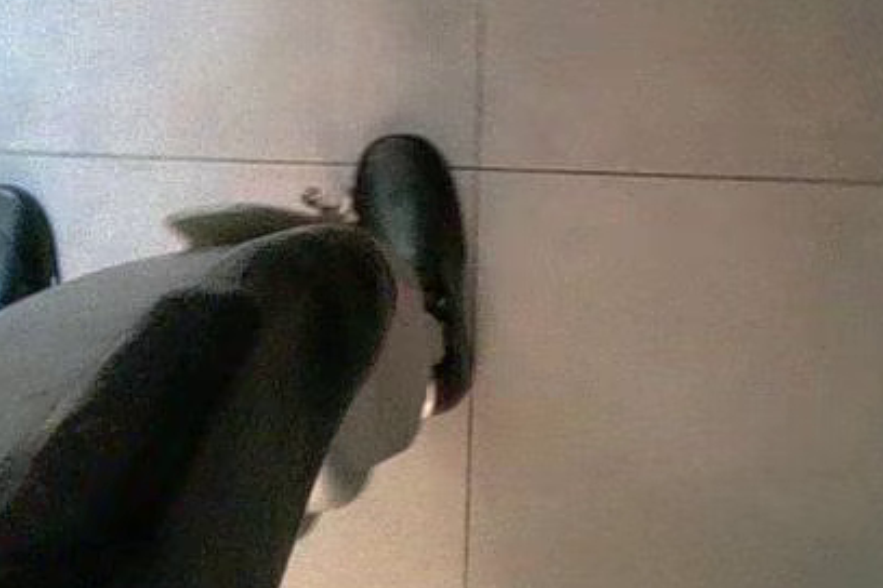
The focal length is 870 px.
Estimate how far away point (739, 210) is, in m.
0.629
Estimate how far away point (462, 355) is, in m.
0.619
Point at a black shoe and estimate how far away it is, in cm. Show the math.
Location: (403, 186)
Edges: (381, 138), (473, 367)
Apparent size = √((473 − 381)² + (367 − 138)²) = 247 px
True size ≈ 17.7 cm
Depth = focal length × true size ÷ apparent size = 870 × 17.7 ÷ 247 = 62.3 cm
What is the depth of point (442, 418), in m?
0.630
